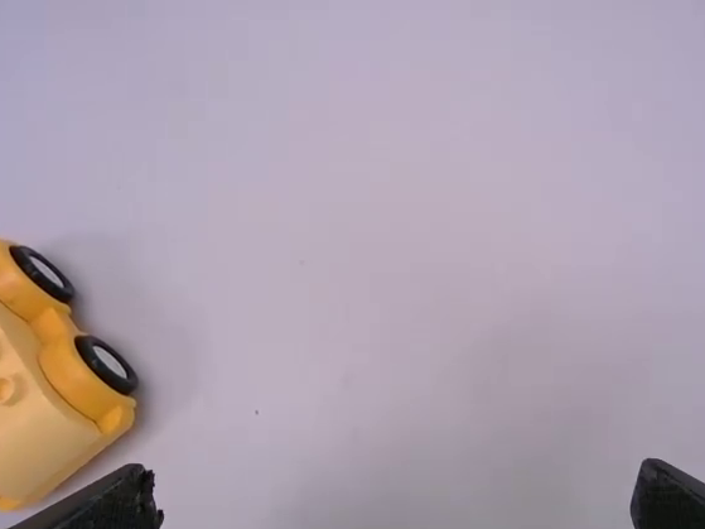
- hmm, the black wheel @ (x=100, y=356)... left of my hand or right?
= left
- Distance from the jaw tips to the black wheel @ (x=100, y=356) along the approach axis, in mm? A rough figure will do. Digits only.
= 81
